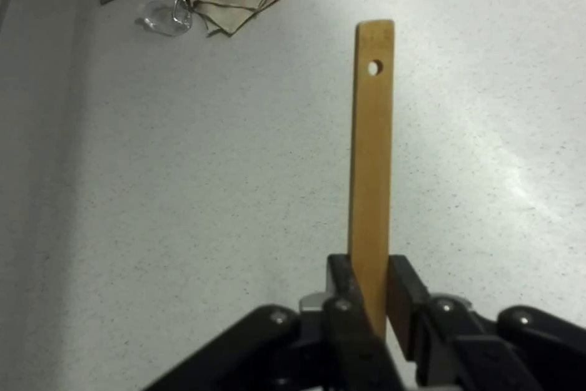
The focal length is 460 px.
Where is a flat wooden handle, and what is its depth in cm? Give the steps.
Location: (372, 156)
Edges: (350, 178), (390, 179)
Apparent size = sqrt((390 - 350)^2 + (179 - 178)^2) = 40 px
Actual size ≈ 1.4 cm
Depth = focal length * actual size / apparent size = 460 * 1.4 / 40 = 16.1 cm
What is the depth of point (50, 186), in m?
0.503
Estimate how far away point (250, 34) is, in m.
0.540
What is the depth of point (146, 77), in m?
0.561
